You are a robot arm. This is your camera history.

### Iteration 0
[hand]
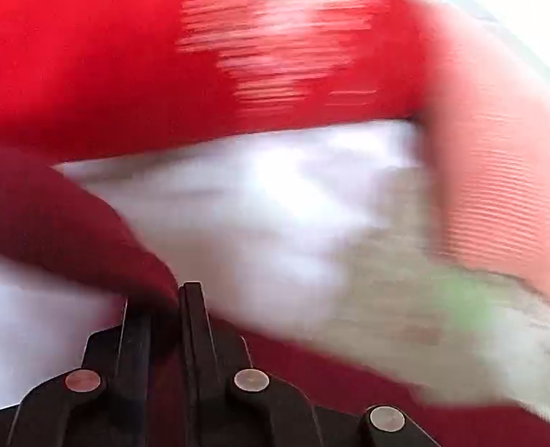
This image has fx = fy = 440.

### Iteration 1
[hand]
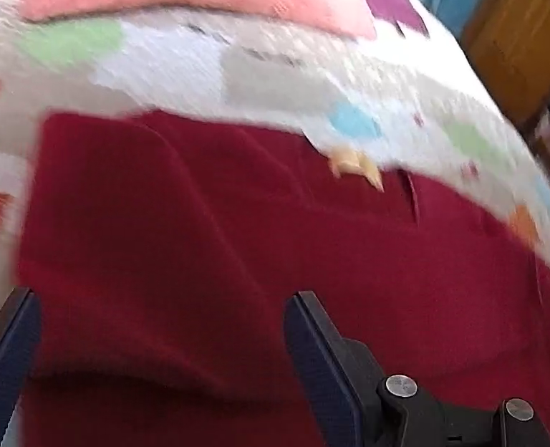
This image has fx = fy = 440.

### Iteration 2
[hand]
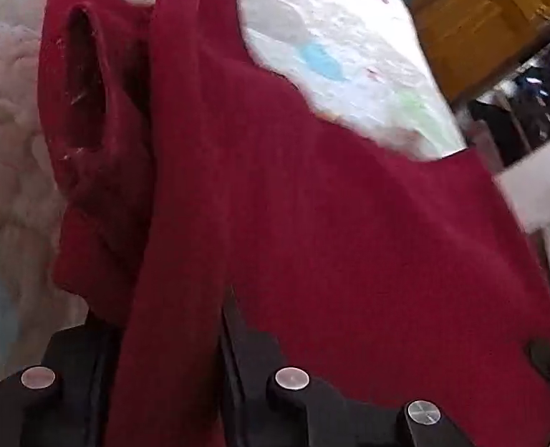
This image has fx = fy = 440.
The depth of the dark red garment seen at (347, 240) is 24.2 centimeters.
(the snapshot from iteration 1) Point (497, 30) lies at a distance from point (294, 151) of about 299.6 centimeters.
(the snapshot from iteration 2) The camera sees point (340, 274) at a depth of 22.6 centimeters.
